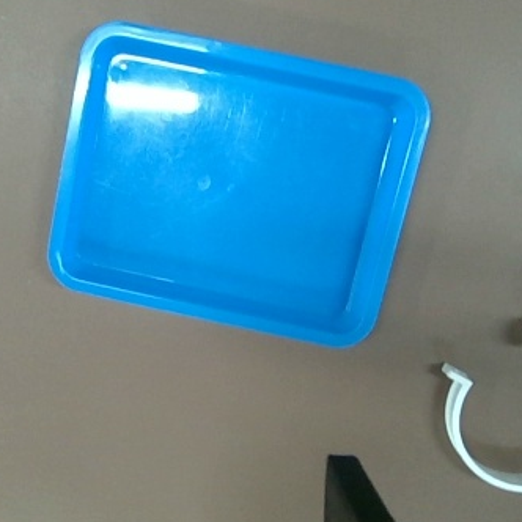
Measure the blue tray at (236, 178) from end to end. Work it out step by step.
True size ≈ 33.3 cm
Edges: (65, 149), (402, 219)
Apparent size = √((402 - 65)² + (219 - 149)²) = 344 px
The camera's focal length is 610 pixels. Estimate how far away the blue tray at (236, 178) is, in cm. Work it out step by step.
Depth = focal length · true size / apparent size = 610 · 33.3 / 344 = 59.0 cm
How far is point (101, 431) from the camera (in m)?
0.674
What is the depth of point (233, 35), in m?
0.587
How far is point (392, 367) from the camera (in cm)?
63.6
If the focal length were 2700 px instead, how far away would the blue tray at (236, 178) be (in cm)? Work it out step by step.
Depth = focal length · true size / apparent size = 2700 · 33.3 / 344 = 261.4 cm
